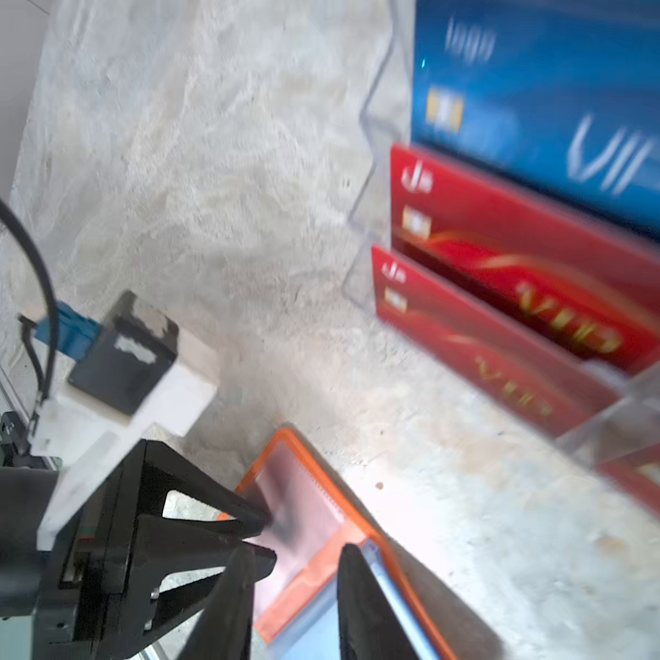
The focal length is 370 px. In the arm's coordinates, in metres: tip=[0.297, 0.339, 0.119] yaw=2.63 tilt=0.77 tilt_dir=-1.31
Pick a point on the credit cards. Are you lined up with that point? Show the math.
Credit cards: pixel (523, 273)
Spot straight below the gripper: (403, 477)
Gap right in the image ≈ 0.052 m
Gap up in the image ≈ 0.074 m
Image right, in the arm's axes = (cos(yaw), sin(yaw)) = (cos(2.63), sin(2.63)) = (-0.872, 0.490)
Image up, in the arm's axes = (-sin(yaw), cos(yaw)) = (-0.490, -0.872)
Move = gap right × image right + gap up × image up = 0.052 × (-0.872, 0.490) + 0.074 × (-0.490, -0.872) = (-0.082, -0.039) m
New position = tip + move = (0.297, 0.339) + (-0.082, -0.039) = (0.215, 0.300) m
Length of the move = √((-0.082)² + (-0.039)²) = 0.091 m
Lined up (within 0.02 m)? 0.091 ≥ 0.02, so no
